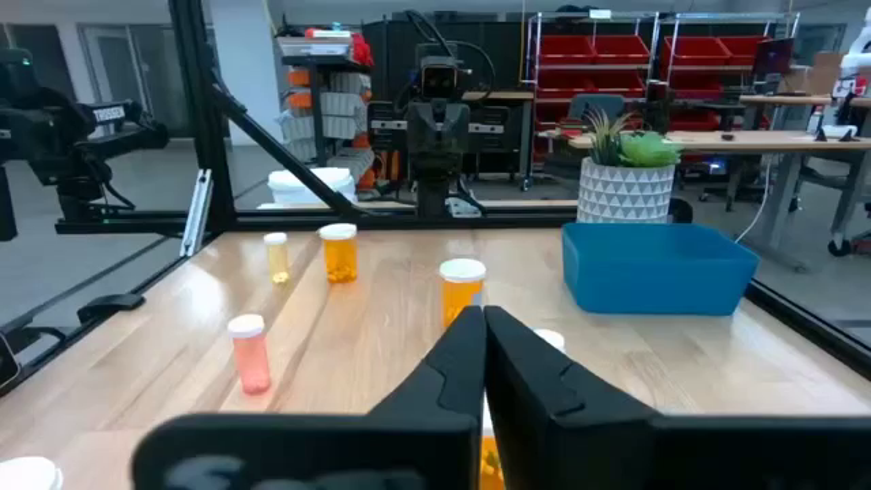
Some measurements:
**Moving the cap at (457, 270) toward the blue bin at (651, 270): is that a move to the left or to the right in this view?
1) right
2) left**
1

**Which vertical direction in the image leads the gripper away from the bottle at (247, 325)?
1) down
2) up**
2

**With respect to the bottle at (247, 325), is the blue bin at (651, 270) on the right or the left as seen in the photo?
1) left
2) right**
2

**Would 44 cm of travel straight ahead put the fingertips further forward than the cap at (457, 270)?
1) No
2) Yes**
2

